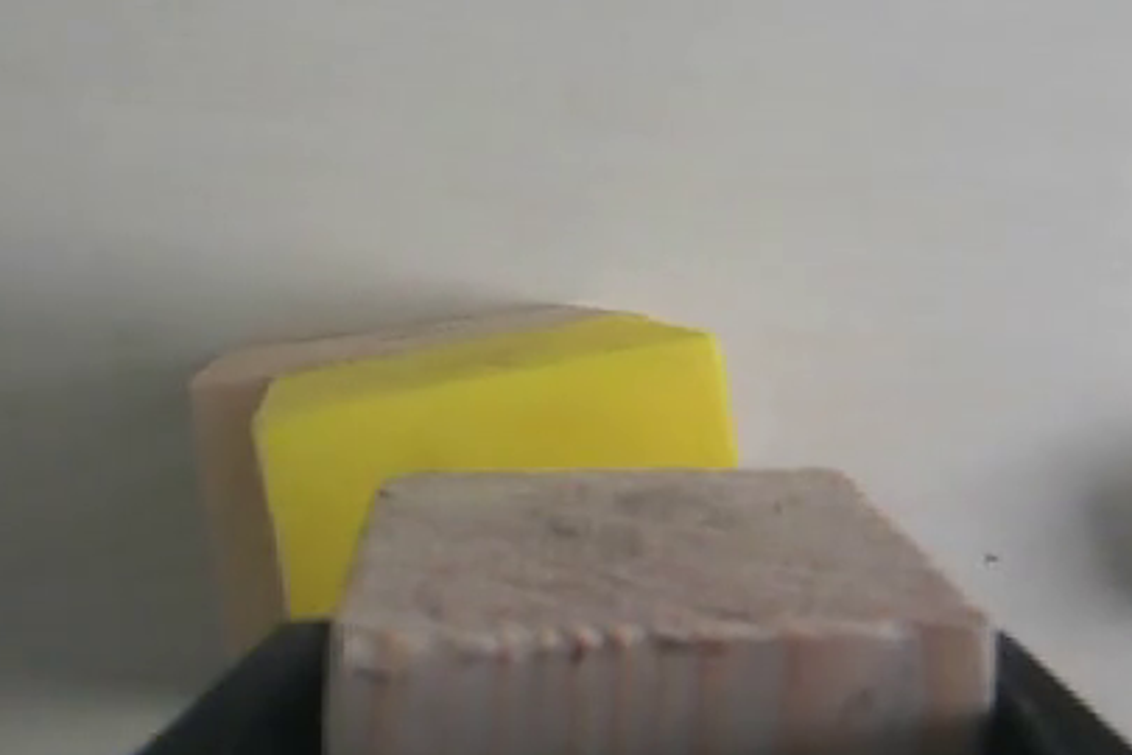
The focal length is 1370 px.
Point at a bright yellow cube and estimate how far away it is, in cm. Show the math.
Location: (596, 392)
Opposite edges: (270, 503), (724, 395)
Size in pixels = √((724 - 270)² + (503 - 395)²) = 467 px
Real size ≈ 5.9 cm
Distance from the camera = focal length · real size / size in pixels = 1370 · 5.9 / 467 = 17.3 cm
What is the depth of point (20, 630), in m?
0.297
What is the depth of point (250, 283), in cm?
30.3
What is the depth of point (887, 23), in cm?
33.2
